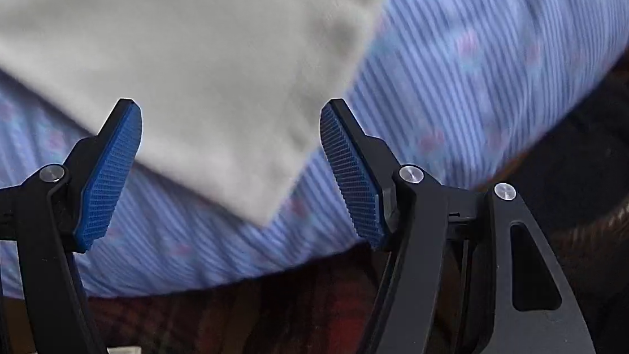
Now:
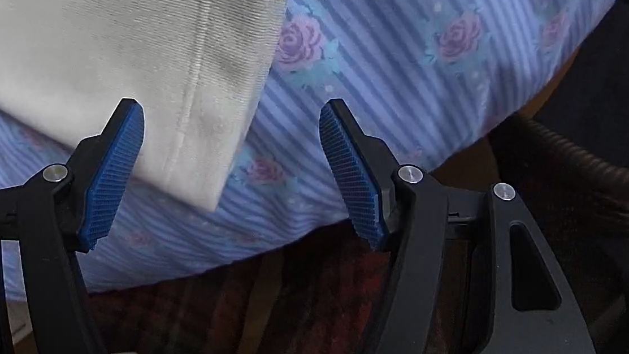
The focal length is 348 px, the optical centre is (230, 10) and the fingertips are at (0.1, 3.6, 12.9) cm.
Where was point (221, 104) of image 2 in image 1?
[287, 161]
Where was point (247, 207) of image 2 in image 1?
[274, 232]
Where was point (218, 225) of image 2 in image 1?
[250, 244]
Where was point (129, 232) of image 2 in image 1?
[176, 243]
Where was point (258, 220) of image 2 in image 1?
[278, 243]
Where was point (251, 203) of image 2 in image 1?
[277, 229]
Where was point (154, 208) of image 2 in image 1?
[208, 226]
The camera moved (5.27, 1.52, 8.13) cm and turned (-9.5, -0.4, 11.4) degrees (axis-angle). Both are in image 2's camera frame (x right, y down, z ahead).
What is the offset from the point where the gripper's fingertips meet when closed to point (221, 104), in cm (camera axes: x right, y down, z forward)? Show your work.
Same point in image 1: (287, 161)
Lens distortion: too large to triangulate
Estimated depth ≈ 11.9 cm
Right of the camera = (x - centre x) * depth / focal length = (221 - 230) * 11.9 / 348 = -0.3 cm
Down from the camera = (y - centre y) * depth / focal length = (104 - 10) * 11.9 / 348 = 3.2 cm
Offset = (right, down, depth) - fingertips = (-0.3, 3.2, 11.9) - (0.1, 3.6, 12.9) = (-0.4, -0.4, -1.0) cm
Between the fingers? yes
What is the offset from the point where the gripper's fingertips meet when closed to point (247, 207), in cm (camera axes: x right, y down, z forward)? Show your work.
Same point in image 1: (274, 232)
Lens distortion: too large to triangulate
Estimated depth ≈ 15.5 cm
Right of the camera ≈ 0.9 cm
Down from the camera ≈ 9.9 cm
Offset = (right, down, depth) - fingertips = (0.9, 9.9, 15.5) - (0.1, 3.6, 12.9) = (0.8, 6.3, 2.6) cm
Between the fingers? no
